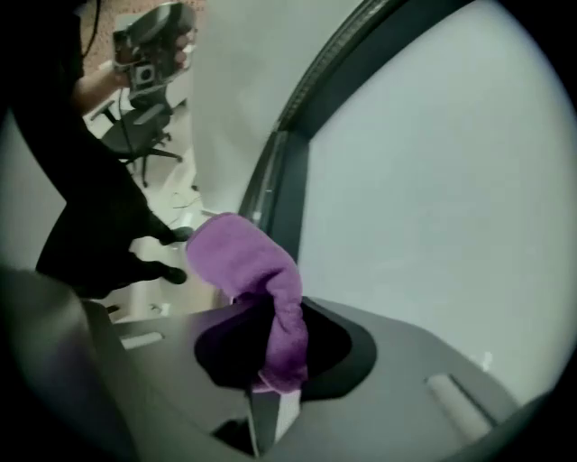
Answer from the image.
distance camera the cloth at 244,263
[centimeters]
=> 9.4 cm
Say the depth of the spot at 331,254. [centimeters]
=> 15.9 cm
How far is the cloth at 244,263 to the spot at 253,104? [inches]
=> 17.2 in
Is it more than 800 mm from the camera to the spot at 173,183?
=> yes
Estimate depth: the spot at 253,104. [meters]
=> 0.299 m
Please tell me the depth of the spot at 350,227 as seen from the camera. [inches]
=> 5.6 in
